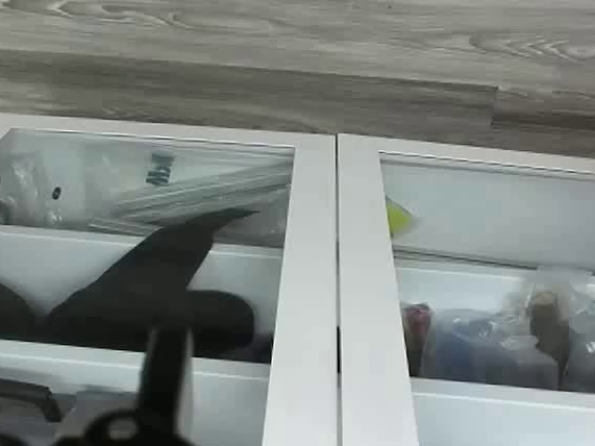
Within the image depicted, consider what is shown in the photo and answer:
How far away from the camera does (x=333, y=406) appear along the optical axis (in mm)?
680

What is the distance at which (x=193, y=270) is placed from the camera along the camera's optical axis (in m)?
1.025

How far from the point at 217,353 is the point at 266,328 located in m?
0.087

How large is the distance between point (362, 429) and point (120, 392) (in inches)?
11.00

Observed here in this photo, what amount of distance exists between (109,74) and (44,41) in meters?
0.124

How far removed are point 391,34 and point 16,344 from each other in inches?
32.12

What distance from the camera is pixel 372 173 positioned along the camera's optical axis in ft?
3.781

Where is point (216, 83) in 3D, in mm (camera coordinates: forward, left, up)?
(1362, 145, 244)

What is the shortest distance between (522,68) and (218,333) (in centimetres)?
72.3

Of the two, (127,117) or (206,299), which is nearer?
(206,299)

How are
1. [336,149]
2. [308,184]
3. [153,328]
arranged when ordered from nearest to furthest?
[153,328]
[308,184]
[336,149]

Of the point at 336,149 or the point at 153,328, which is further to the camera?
the point at 336,149

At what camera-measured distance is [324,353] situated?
2.453ft

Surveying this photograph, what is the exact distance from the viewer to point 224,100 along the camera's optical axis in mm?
1376

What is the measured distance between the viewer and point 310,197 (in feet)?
3.494

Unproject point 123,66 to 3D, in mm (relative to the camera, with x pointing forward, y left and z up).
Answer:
(1351, 307, 274)

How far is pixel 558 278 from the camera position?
3.391ft

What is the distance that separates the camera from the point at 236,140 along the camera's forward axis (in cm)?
126.8

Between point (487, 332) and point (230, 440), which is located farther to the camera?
point (487, 332)

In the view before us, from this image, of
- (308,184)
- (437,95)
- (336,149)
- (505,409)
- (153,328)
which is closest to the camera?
(505,409)

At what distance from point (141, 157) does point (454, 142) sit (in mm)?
556

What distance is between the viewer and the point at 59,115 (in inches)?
55.09

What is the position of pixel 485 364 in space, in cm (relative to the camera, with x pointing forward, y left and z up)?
(97.4, -23.7, -18.0)
